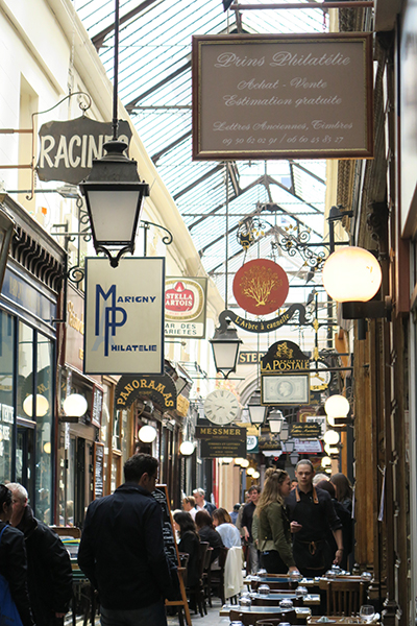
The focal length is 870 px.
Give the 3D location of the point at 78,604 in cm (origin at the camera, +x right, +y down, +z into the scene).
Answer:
(-169, 379, 1129)

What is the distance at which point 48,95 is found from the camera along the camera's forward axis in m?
12.0

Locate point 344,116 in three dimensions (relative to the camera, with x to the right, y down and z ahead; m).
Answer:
(0.86, -1.25, 5.52)

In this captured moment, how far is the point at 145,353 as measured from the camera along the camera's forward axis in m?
9.59

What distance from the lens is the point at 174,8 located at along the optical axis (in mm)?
17016

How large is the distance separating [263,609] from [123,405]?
28.8 ft

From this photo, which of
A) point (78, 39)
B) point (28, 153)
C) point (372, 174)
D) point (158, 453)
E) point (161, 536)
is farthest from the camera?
point (158, 453)

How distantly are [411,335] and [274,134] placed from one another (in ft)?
5.09

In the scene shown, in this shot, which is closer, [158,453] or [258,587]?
[258,587]

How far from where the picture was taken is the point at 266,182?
25.3 meters

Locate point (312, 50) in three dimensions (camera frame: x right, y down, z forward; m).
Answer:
(0.67, -1.68, 5.57)

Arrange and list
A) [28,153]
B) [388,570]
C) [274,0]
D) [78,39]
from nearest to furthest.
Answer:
[388,570] → [28,153] → [78,39] → [274,0]

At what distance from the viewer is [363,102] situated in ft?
18.1

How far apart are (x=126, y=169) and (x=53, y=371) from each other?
6.06 metres

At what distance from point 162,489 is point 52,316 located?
3.19 metres

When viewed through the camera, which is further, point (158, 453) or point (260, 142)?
point (158, 453)

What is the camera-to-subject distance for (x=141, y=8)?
53.3 ft

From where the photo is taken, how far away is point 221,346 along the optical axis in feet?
45.5

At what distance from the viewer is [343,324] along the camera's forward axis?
51.7 ft

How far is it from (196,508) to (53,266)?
288 inches

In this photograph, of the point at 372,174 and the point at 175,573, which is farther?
the point at 372,174

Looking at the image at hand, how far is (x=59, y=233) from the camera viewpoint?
11.6 meters

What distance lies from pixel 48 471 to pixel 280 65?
7.46 metres
